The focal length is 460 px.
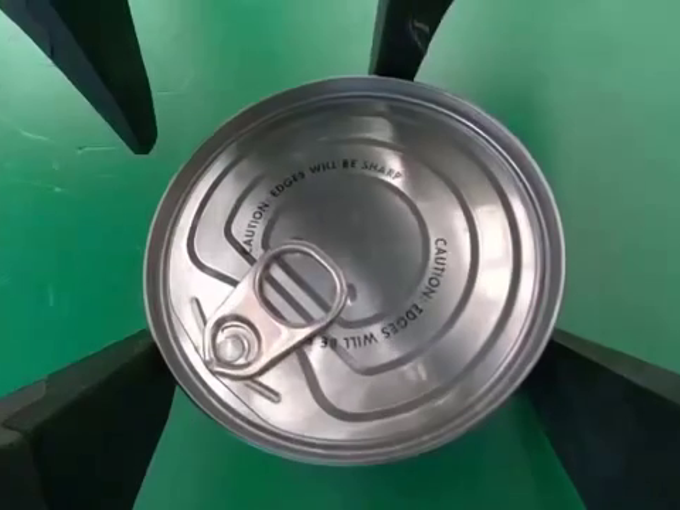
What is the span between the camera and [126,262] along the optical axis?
13.9cm

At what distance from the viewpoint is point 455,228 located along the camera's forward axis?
8.2 cm

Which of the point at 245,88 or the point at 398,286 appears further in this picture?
the point at 245,88

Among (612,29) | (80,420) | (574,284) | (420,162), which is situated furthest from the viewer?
(612,29)

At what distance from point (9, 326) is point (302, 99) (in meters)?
0.12

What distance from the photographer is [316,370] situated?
0.254 feet

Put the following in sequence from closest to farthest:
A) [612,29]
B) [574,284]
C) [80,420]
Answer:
[80,420]
[574,284]
[612,29]

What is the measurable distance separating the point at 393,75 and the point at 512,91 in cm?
6.4

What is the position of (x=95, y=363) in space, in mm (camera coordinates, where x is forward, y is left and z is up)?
(78, 43, -19)

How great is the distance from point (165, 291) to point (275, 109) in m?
0.04

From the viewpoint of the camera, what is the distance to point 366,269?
0.08 metres

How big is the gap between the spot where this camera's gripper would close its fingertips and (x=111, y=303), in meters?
0.08

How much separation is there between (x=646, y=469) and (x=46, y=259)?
164mm

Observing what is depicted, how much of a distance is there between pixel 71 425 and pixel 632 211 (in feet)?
0.44

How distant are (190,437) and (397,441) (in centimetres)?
6.8

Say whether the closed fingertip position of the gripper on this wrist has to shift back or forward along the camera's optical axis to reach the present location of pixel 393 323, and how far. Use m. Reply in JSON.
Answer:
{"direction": "back", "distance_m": 0.031}

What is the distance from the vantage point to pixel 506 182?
83 mm

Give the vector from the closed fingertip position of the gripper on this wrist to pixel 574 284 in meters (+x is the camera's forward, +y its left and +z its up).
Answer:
(0.009, -0.056, 0.013)

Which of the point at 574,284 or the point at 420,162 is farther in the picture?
the point at 574,284

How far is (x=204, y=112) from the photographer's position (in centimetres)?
15.6

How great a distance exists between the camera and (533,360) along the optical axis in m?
0.08

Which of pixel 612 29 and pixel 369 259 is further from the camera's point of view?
pixel 612 29

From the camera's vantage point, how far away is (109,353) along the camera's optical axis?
0.271 ft

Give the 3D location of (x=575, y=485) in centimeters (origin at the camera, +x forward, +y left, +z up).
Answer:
(9.0, -4.5, -4.4)

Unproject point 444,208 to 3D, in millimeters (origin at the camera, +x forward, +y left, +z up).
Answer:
(83, -18, 8)

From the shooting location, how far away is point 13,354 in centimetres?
13.4

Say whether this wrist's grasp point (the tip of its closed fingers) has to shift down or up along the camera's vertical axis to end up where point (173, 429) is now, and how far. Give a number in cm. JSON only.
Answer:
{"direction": "down", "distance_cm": 2.7}
